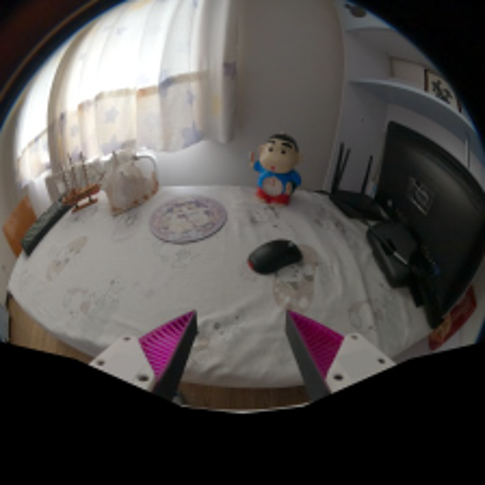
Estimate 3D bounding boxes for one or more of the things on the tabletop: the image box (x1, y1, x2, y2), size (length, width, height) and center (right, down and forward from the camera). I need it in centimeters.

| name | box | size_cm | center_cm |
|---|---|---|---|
| black computer mouse | [249, 240, 303, 275] | [11.9, 5.4, 3.2] | [7.2, 3.1, 40.8] |

